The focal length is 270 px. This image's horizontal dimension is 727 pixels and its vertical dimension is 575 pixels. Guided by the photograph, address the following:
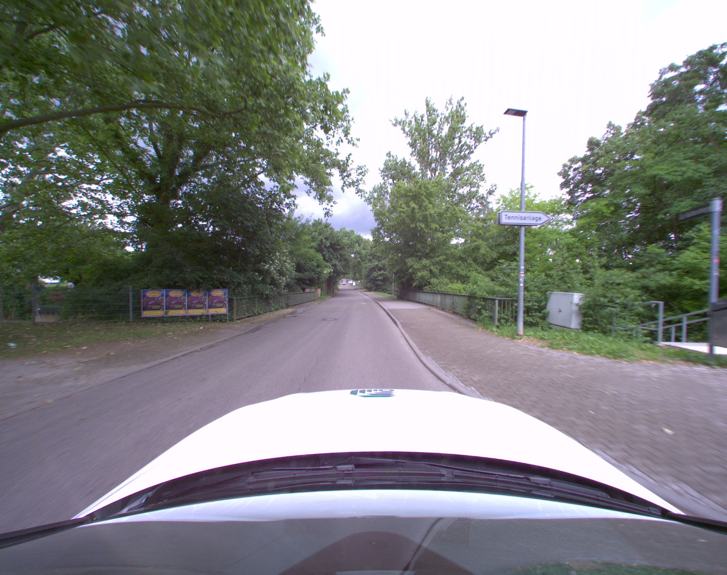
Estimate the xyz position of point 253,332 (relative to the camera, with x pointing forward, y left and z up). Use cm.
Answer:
(981, 413, -165)

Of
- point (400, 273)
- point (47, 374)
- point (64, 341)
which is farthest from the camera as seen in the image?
point (400, 273)

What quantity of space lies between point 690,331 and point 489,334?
888 cm

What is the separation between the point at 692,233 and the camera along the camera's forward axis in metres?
11.3

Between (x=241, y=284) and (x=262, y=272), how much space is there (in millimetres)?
1895

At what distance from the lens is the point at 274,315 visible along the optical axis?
13.6 metres

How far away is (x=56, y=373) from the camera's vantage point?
4.95 m

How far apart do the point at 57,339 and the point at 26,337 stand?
2.34 ft

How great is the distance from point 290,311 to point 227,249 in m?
4.87

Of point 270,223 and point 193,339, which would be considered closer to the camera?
point 193,339

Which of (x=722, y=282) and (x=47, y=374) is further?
(x=722, y=282)

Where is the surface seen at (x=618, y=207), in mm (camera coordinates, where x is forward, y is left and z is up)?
(15864, -14586, 4539)

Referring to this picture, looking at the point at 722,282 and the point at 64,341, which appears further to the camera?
the point at 722,282

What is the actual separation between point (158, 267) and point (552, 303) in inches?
575

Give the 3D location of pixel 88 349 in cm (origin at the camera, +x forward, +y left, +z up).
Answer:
(659, 678, -153)

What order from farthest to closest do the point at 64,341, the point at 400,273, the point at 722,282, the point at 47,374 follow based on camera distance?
the point at 400,273 > the point at 722,282 > the point at 64,341 > the point at 47,374

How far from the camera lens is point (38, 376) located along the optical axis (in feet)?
15.7

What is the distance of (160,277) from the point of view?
33.9ft

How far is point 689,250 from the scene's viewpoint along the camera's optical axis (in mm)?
9915

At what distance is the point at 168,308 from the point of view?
1046 centimetres

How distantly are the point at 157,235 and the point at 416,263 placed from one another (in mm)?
17118

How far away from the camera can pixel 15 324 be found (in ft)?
30.4

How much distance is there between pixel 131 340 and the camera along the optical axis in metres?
7.59
